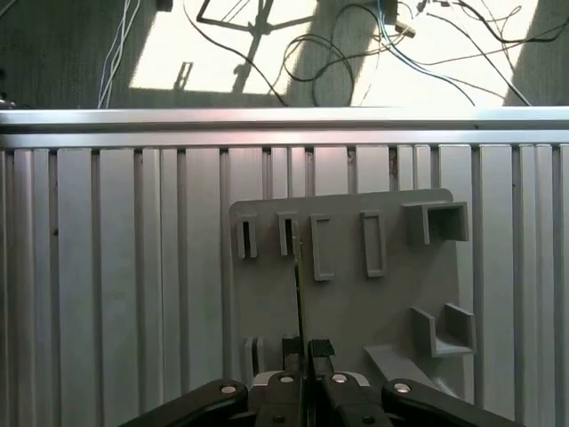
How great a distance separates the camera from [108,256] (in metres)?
0.324

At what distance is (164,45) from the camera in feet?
3.799

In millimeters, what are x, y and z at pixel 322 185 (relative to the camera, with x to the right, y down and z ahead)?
(37, -31, 329)

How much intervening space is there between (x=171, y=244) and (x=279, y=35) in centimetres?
105.2

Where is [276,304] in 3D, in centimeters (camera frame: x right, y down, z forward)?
(-0.6, 7.8, 32.0)

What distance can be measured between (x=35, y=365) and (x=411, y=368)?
1.105 feet

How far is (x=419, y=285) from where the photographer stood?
32.3 centimetres

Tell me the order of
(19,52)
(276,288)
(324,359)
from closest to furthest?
1. (324,359)
2. (276,288)
3. (19,52)

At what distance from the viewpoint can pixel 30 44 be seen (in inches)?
45.43

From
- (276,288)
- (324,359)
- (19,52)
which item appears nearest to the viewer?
(324,359)

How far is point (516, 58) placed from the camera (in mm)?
1188

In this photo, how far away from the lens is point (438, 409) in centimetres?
9.8

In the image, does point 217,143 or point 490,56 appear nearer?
point 217,143

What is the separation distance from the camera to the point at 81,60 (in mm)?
1156

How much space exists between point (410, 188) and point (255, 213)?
14.7 centimetres

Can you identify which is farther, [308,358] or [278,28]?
[278,28]

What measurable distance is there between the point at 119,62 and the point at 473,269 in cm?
123.3

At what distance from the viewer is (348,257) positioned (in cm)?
32.1

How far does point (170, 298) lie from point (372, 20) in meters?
1.188

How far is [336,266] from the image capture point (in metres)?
0.321

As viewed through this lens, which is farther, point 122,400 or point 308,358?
point 122,400

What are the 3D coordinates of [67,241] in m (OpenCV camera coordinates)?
(-0.200, 0.021, 0.324)

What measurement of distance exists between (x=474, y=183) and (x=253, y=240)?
21.8 centimetres
